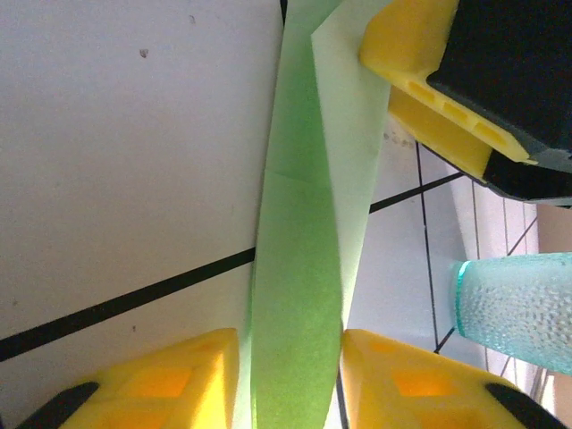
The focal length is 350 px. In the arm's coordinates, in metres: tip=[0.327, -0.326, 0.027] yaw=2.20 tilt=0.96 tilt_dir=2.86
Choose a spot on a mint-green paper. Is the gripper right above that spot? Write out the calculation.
Mint-green paper: pixel (331, 103)
Going straight down, the gripper lands at: (258, 337)
Offset right in the image ≈ 0.030 m
Offset up in the image ≈ 0.076 m
Image right, in the arm's axes = (cos(yaw), sin(yaw)) = (cos(2.20), sin(2.20)) = (-0.589, 0.808)
Image up, in the arm's axes = (-sin(yaw), cos(yaw)) = (-0.808, -0.589)
Move = offset right × image right + offset up × image up = 0.030 × (-0.589, 0.808) + 0.076 × (-0.808, -0.589) = (-0.079, -0.021) m
Target = tip + move = (0.327, -0.326) + (-0.079, -0.021) = (0.248, -0.347) m
Length of the move = √((-0.079)² + (-0.021)²) = 0.082 m
Lined up (within 0.02 m)? 0.082 ≥ 0.02, so no
